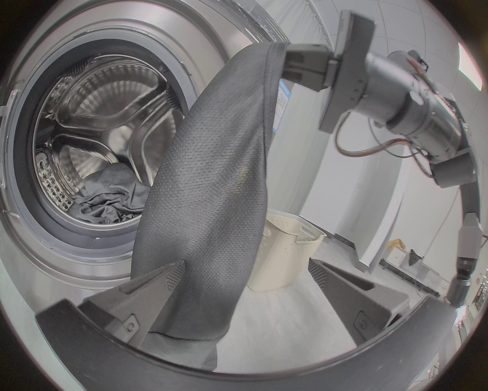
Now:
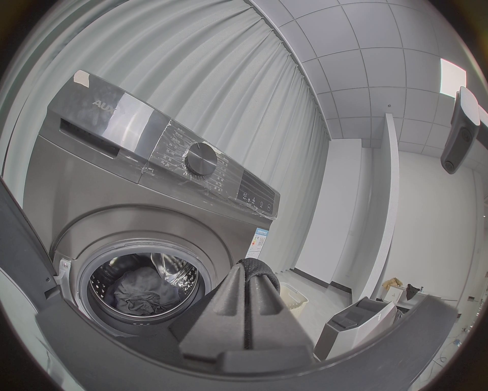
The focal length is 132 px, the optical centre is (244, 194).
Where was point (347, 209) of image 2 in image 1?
[357, 159]
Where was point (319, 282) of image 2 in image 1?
[323, 231]
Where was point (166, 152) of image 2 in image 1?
out of view
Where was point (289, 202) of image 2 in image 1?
[298, 138]
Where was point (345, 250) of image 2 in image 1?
[352, 203]
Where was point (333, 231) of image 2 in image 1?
[341, 181]
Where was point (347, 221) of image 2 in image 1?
[356, 172]
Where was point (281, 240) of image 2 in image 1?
[289, 181]
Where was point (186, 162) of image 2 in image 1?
out of view
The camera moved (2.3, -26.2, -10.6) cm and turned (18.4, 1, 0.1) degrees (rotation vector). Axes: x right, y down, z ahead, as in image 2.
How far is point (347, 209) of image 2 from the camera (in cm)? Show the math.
Match in image 1: (357, 159)
Lens distortion: too large to triangulate
Estimated depth ≈ 194.6 cm
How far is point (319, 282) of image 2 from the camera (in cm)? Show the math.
Match in image 1: (323, 231)
Lens distortion: too large to triangulate
Estimated depth ≈ 178.4 cm
